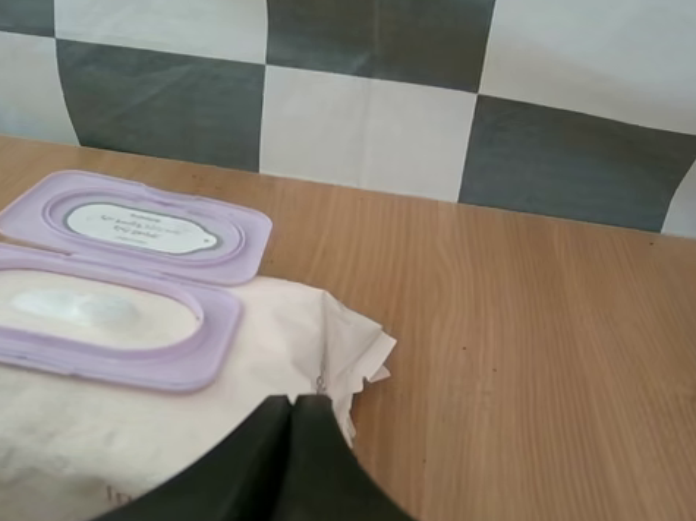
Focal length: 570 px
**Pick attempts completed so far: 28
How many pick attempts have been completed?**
28 pick attempts

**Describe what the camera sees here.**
A soft, pale pack with an open purple plastic lid lies on a wood-grain surface at the left. Behind it is a backdrop of large dark grey and white checks. The dark tips of a gripper reach in from the bottom edge.

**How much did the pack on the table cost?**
I can't tell its price from the photo.

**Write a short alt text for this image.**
A robot gripper approaches an opened pack of wipes on a wooden table.

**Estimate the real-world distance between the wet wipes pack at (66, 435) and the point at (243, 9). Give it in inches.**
roughly 13 inches

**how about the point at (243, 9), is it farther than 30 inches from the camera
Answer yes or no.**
no

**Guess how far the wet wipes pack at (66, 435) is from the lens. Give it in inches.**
roughly 6 inches

